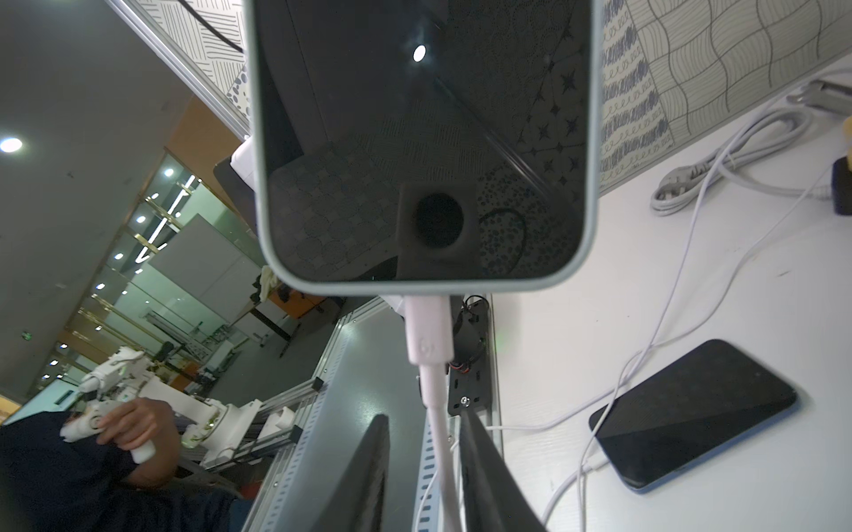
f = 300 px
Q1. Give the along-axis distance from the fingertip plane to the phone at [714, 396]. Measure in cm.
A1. The phone at [714, 396] lies ahead of the gripper tips, along the gripper axis, by 12.2 centimetres.

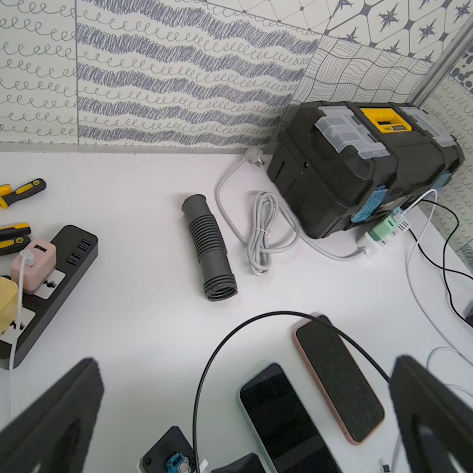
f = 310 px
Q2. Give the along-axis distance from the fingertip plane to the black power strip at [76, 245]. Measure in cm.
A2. The black power strip at [76, 245] lies ahead of the gripper tips, along the gripper axis, by 27.5 centimetres.

